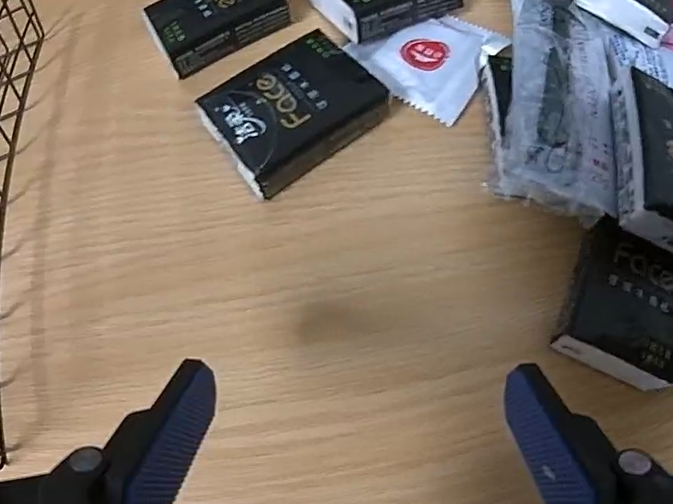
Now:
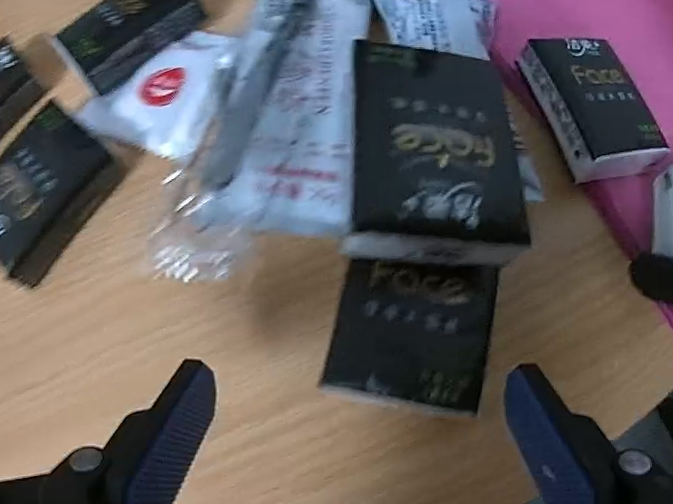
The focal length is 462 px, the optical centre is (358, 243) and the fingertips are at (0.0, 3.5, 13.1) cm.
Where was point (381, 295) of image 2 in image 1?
[620, 271]
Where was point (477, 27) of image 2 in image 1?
out of view
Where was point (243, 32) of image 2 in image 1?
[507, 30]
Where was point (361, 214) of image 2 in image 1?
[649, 197]
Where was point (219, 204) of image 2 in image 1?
[531, 165]
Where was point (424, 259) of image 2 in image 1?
[666, 246]
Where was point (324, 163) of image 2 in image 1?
[599, 154]
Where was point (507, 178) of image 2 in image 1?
out of view
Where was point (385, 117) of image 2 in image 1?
[660, 132]
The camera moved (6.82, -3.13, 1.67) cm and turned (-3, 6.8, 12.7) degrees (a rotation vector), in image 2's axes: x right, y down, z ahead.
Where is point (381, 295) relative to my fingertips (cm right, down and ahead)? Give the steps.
Match in image 1: (620, 271)
Lens distortion: too large to triangulate
Depth by eye ~ 13.9 cm
Right of the camera = (x - centre x) * depth / focal length = (381 - 358) * 13.9 / 462 = 0.7 cm
Down from the camera = (y - centre y) * depth / focal length = (295 - 243) * 13.9 / 462 = 1.6 cm
Offset = (right, down, depth) - fingertips = (0.7, 1.6, 13.9) - (0.0, 3.5, 13.1) = (0.7, -1.9, 0.8) cm
Between the fingers? maybe
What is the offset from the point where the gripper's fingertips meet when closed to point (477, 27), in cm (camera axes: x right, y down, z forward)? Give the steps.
Match in image 1: out of view, so can't triangulate
Depth by eye ~ 16.1 cm
Right of the camera ~ 4.6 cm
Down from the camera ~ -8.4 cm
Offset = (right, down, depth) - fingertips = (4.6, -8.4, 16.1) - (0.0, 3.5, 13.1) = (4.6, -11.9, 3.0) cm
Between the fingers? no
